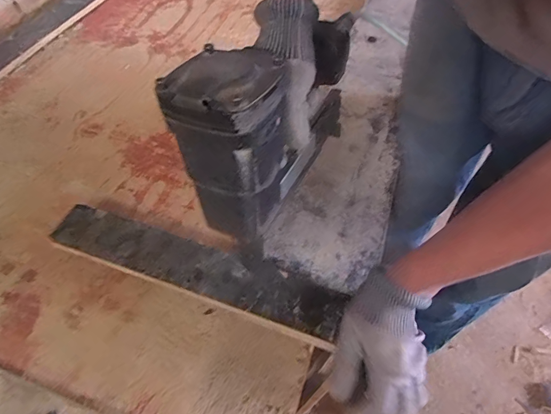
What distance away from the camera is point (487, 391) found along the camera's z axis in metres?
0.96

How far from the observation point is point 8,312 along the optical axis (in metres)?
0.42

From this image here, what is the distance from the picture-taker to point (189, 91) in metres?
0.23

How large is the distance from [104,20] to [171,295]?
0.69 meters

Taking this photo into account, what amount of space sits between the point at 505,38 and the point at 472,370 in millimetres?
924

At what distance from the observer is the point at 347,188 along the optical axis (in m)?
0.54

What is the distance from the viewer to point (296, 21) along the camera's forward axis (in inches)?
12.08

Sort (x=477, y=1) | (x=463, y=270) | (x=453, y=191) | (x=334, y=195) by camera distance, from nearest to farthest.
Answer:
(x=463, y=270)
(x=477, y=1)
(x=334, y=195)
(x=453, y=191)

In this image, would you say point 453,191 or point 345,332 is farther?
point 453,191

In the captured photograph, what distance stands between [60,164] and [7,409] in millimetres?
340

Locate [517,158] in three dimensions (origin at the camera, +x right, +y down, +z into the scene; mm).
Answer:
(369, -73, 561)

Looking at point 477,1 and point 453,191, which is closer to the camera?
point 477,1

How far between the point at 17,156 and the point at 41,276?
23.7cm

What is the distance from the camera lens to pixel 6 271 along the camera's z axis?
451 millimetres

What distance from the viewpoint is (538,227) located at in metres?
0.27

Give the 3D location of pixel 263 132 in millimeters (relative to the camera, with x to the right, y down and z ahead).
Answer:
(-8, -52, 254)

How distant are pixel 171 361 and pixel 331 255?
0.23 meters

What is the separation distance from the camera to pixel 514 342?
3.383 feet

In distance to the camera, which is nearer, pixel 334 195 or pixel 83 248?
pixel 83 248

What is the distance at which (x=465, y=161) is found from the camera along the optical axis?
1.966ft

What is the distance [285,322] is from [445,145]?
36.7 cm

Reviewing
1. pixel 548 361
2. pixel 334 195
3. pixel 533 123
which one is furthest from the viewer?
pixel 548 361

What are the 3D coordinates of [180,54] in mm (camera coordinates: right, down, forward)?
(-194, -311, 740)
